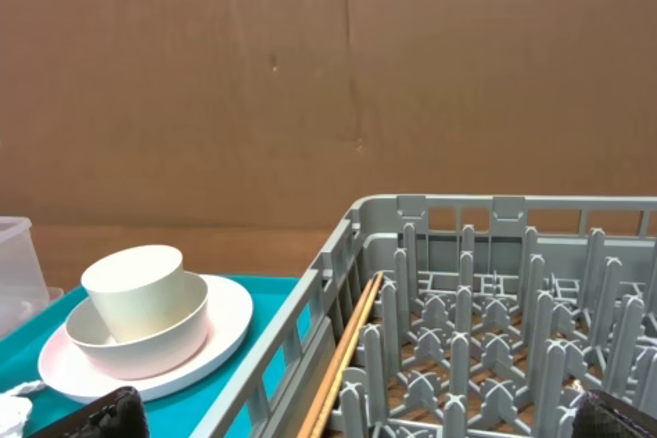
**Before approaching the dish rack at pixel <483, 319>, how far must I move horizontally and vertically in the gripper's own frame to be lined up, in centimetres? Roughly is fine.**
Right: 11 centimetres / down: 15 centimetres.

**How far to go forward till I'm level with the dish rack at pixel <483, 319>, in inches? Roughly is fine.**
Around 10 inches.

